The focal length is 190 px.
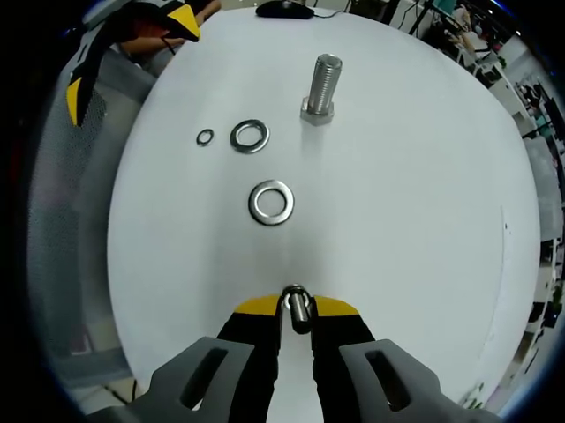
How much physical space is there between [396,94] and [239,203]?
0.749 ft

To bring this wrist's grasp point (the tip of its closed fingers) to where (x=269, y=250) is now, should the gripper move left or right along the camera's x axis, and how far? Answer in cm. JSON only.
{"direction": "left", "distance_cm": 1.9}

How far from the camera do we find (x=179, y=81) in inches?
6.55

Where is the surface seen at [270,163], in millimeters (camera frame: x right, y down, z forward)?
(-16, -44, 151)

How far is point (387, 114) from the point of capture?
0.542 ft

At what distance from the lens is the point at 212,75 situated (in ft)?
0.548

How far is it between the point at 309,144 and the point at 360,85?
0.373 ft

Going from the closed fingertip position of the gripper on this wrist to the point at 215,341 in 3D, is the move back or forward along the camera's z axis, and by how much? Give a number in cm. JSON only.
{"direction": "back", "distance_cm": 6.9}

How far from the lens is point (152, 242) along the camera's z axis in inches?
5.43

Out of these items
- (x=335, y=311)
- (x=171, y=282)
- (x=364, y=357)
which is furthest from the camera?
(x=171, y=282)

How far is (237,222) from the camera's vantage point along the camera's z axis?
0.143m

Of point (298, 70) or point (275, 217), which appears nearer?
point (275, 217)

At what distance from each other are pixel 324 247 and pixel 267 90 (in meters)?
0.165

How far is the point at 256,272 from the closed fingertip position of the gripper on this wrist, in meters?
0.037

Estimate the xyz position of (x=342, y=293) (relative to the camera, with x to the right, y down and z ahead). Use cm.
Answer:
(4.2, 6.2, 13.8)

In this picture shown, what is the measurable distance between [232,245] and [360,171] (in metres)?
0.124

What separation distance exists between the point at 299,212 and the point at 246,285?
7.0 cm

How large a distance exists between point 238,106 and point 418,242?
219 mm

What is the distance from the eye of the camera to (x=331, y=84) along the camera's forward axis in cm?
11.2

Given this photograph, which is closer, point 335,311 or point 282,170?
point 335,311

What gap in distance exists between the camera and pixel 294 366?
127mm

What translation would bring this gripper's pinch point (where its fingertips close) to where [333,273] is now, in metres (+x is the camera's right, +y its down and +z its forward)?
(0.030, -0.016, 0.015)

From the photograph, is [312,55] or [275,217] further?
[312,55]

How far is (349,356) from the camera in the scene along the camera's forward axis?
51mm

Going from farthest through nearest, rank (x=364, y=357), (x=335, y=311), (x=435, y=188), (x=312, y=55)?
1. (x=312, y=55)
2. (x=435, y=188)
3. (x=335, y=311)
4. (x=364, y=357)

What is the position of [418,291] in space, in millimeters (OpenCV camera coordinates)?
(124, 73, 139)

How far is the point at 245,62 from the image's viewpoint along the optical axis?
0.171 meters
